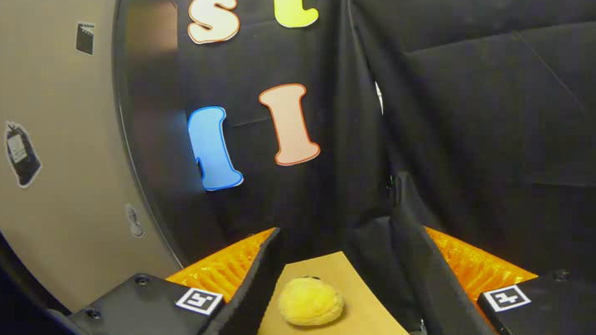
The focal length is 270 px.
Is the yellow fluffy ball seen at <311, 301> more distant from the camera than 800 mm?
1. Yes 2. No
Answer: 2.
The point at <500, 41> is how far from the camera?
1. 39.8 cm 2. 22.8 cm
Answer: 1.
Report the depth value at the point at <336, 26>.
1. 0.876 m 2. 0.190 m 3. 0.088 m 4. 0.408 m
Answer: 1.
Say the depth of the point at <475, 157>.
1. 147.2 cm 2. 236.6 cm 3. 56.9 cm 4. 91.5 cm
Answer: 3.
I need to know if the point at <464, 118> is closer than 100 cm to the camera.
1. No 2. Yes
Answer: 2.
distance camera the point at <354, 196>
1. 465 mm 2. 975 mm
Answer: 2.
